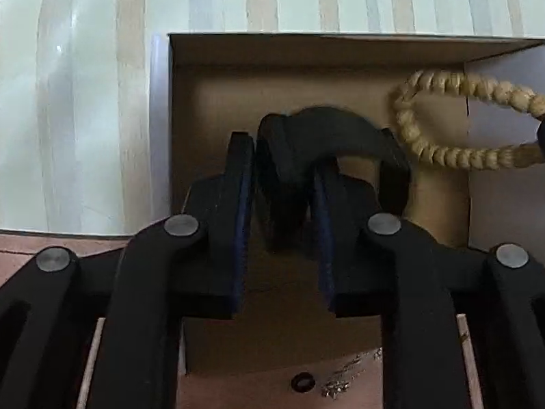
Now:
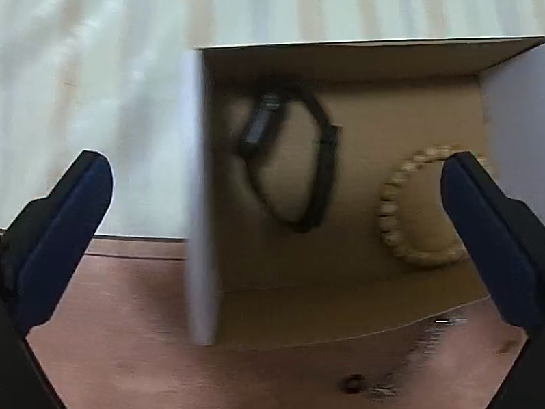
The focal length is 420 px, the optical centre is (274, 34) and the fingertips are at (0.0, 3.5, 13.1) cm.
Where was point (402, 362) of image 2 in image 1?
[353, 360]
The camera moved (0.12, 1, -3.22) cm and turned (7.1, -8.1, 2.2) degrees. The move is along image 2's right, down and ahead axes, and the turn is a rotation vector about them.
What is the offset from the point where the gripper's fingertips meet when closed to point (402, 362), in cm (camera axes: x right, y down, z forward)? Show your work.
In image 1: (353, 360)
Lens distortion: significant, but it mostly cancels in the depth
Corrected for the turn = (353, 360) rotated by (-7.1, 8.1, -2.2) degrees = (446, 465)
Disparity in y = 465 − 362 = 103 px
Pixels from centre = 465 − 34 = 431 px
Depth = (focal length × move down − pixels from centre × move ahead) ÷ disparity = (420 × 1 − 431 × (-3.22)) ÷ 103 = (420 − (-1387.82)) ÷ 103 = 1807.82 ÷ 103 = 17.6 cm
Right of the camera ≈ 7.3 cm
Down from the camera ≈ 18.7 cm
From the fingertips = (right, down, depth) − fingertips = (7.3, 18.7, 17.6) − (0.0, 3.5, 13.1) = (7.3, 15.2, 4.5) cm
Would closing now pinch that exact spot? no
